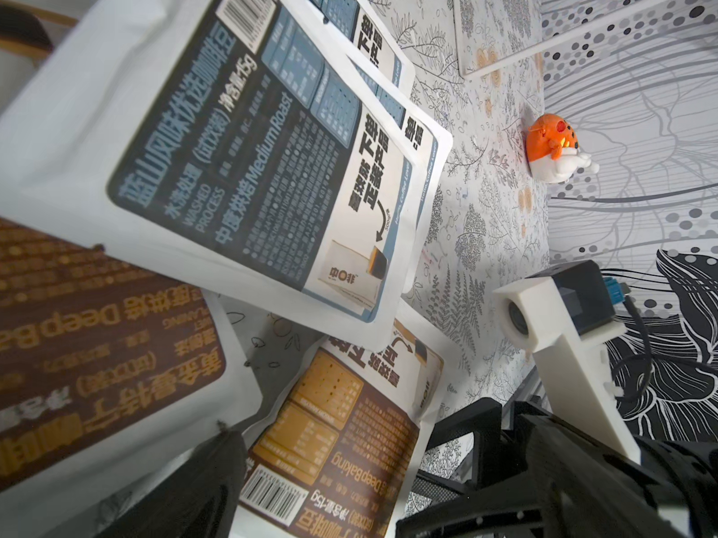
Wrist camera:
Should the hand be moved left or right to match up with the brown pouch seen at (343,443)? left
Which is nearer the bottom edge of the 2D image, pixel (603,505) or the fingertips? pixel (603,505)
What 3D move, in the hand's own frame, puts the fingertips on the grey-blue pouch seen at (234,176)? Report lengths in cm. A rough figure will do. 4 left; 7 up; 2 forward
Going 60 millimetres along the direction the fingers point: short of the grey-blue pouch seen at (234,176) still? no
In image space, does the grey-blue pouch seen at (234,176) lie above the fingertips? yes
